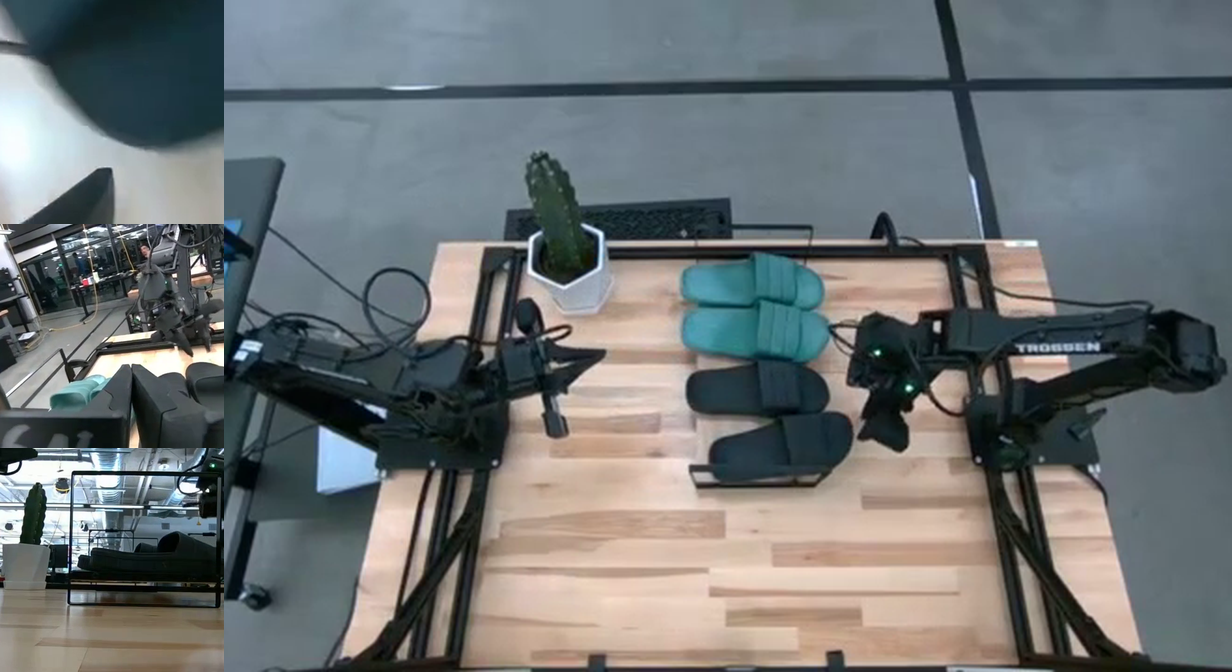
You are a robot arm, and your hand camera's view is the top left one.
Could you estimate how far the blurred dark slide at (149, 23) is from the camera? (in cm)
13.9 centimetres.

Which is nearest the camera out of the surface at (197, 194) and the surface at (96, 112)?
The surface at (96, 112).

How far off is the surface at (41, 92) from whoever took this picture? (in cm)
26.1 centimetres.

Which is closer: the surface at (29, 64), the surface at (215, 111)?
The surface at (215, 111).

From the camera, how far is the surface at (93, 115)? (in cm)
15.6 centimetres.

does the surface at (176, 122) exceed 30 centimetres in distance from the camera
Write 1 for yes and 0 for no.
0

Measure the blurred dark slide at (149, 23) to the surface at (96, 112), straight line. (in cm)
3.9 centimetres.

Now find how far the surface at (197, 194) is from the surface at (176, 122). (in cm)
7.3 centimetres.

